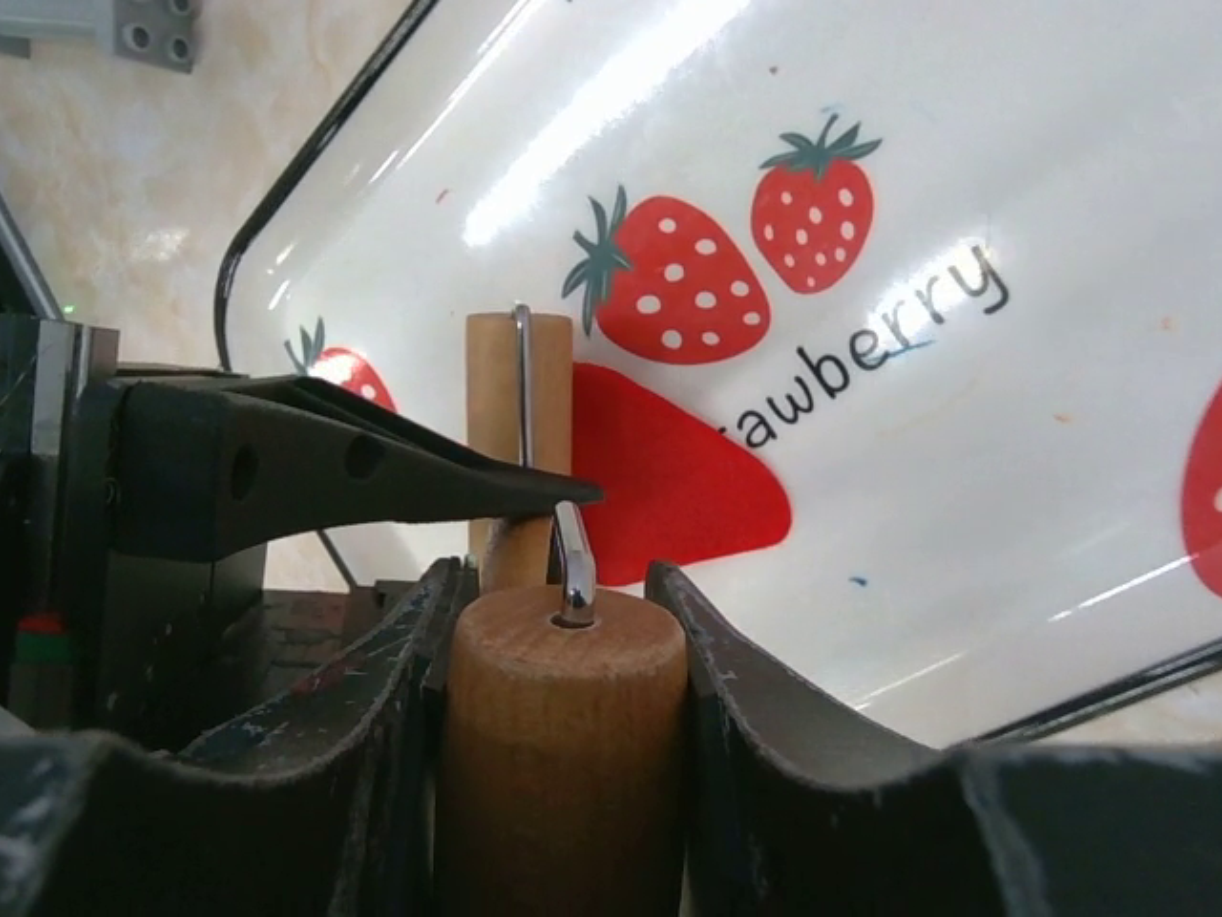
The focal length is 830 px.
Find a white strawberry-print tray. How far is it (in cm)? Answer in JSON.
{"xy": [961, 249], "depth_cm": 20.3}
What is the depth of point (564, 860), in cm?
9.2
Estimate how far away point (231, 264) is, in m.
0.321
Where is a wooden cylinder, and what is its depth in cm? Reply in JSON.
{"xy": [562, 740], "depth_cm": 9.2}
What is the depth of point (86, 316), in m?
0.374
